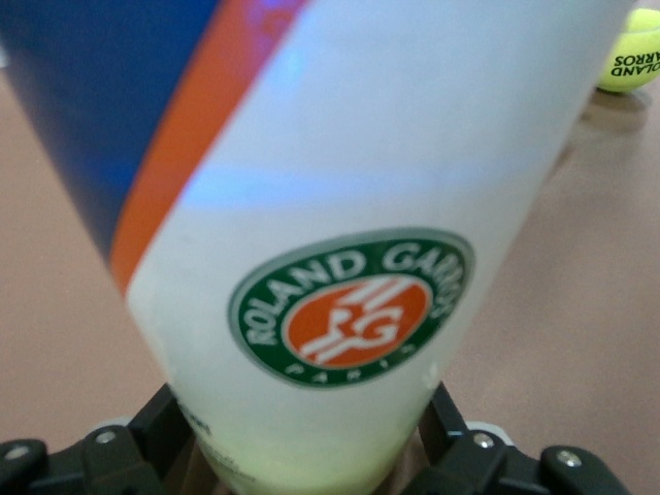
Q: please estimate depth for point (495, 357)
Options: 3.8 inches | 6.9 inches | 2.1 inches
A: 6.9 inches
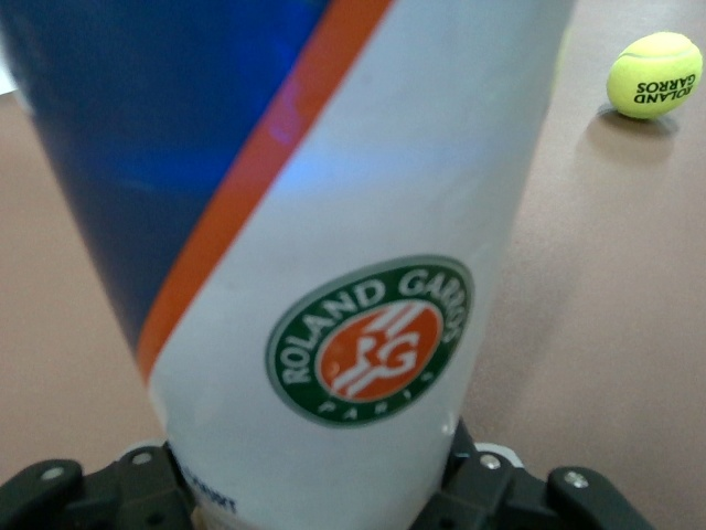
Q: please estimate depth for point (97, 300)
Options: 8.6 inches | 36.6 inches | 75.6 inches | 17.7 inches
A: 8.6 inches
